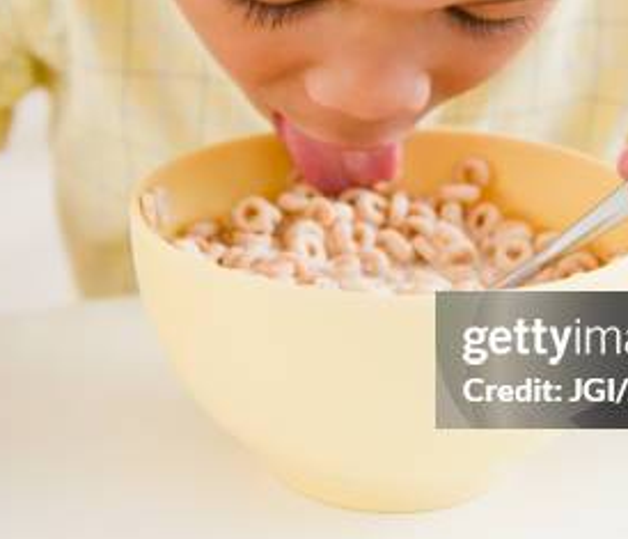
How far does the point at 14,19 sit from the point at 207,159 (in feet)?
1.02

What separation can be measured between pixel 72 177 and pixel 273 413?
54 centimetres

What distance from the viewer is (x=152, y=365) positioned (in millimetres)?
723

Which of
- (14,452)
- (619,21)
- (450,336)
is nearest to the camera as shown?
(450,336)

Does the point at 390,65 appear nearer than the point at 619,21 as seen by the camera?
Yes

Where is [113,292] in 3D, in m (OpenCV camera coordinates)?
(-0.14, 0.02, 1.12)

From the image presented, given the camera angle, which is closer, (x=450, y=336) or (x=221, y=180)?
(x=450, y=336)

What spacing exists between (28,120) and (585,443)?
100 cm

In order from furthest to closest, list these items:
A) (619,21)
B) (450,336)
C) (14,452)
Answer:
(619,21) > (14,452) > (450,336)

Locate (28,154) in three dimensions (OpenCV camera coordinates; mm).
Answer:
(-276, -111, 1517)

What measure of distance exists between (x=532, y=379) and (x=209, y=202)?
0.18 meters

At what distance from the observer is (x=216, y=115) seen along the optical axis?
39.6 inches

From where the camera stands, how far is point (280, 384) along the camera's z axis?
1.84 feet

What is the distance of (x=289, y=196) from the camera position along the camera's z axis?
70 cm

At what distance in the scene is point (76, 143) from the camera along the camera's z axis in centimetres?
105

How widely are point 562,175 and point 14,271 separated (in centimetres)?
72

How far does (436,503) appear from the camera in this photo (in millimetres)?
608

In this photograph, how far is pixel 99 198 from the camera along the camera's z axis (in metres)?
1.07

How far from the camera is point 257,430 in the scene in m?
0.59

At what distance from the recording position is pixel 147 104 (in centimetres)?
100

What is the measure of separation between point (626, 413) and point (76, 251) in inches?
22.5

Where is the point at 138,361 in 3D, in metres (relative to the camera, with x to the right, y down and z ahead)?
(-0.08, 0.04, 0.73)

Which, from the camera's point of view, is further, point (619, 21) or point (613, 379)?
point (619, 21)
